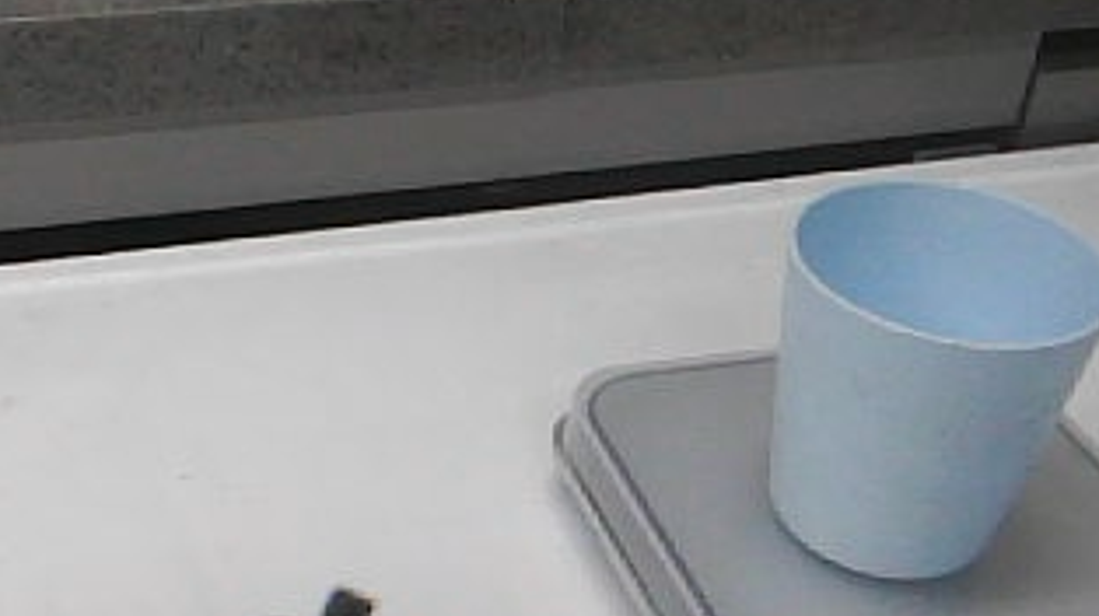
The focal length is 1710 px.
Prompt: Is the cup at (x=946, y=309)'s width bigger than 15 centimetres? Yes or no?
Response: no

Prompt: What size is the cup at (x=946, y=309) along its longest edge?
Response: around 10.2 centimetres

